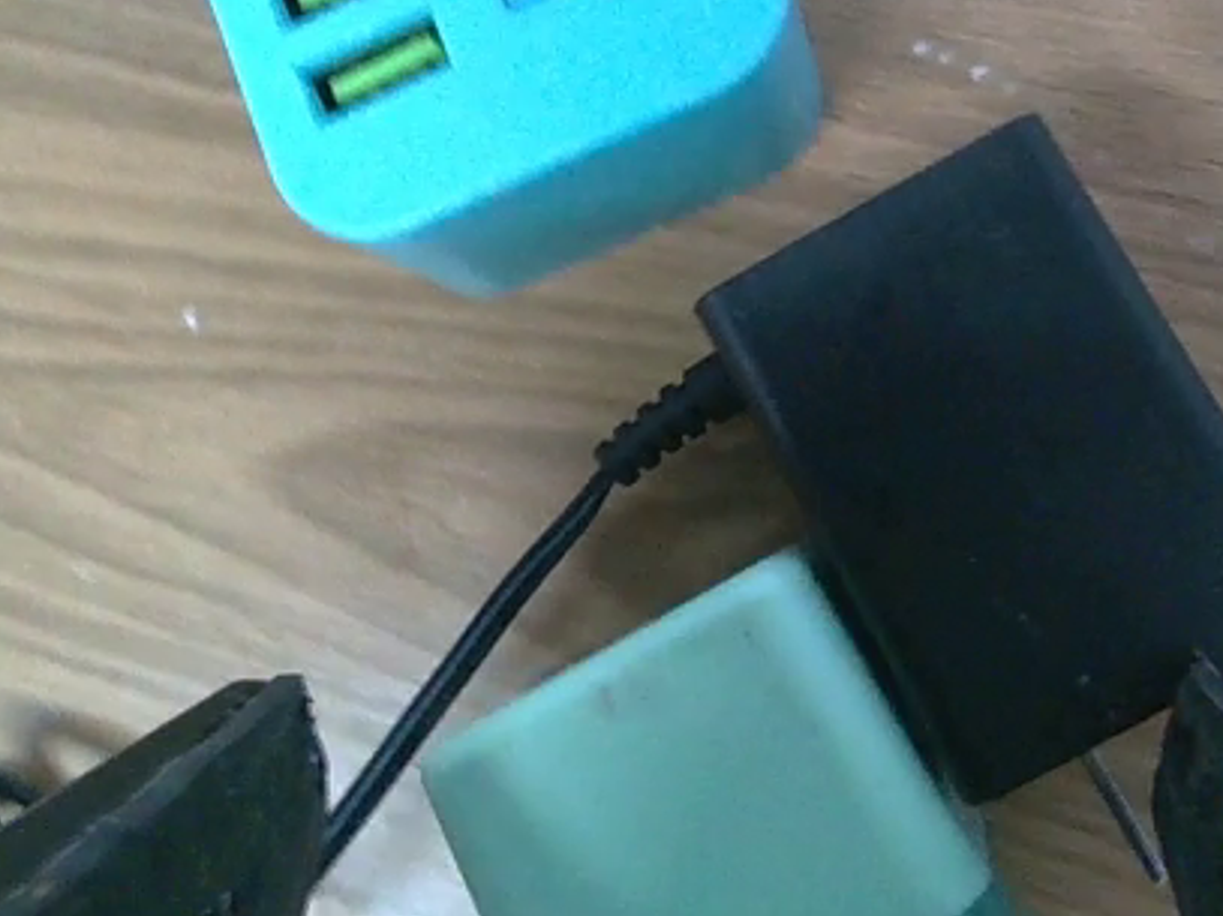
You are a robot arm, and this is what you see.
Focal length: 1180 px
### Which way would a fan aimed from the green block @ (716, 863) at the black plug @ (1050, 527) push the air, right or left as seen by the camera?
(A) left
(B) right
B

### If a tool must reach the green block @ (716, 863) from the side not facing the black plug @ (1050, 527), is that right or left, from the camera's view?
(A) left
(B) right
A

